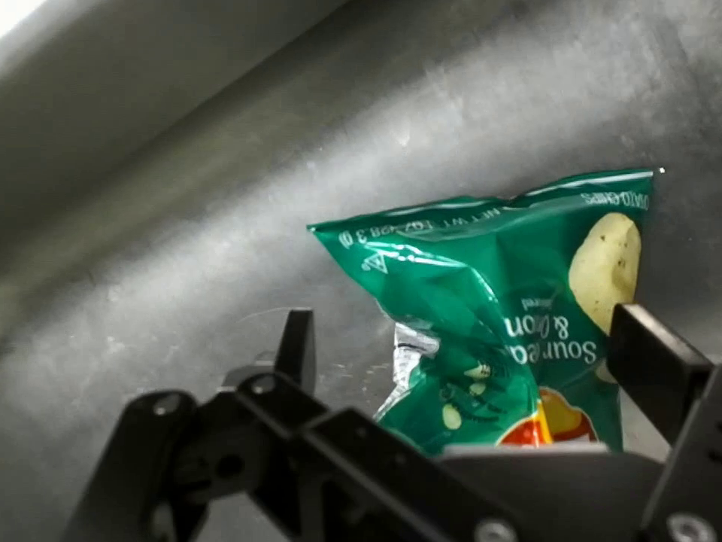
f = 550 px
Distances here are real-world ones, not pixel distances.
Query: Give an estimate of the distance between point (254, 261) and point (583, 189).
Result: 14.0cm.
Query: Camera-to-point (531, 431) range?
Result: 16.5cm.
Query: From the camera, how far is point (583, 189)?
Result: 19.7cm.
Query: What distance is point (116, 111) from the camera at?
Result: 17.1cm.
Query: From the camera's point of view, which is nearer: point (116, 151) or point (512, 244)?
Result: Point (512, 244).
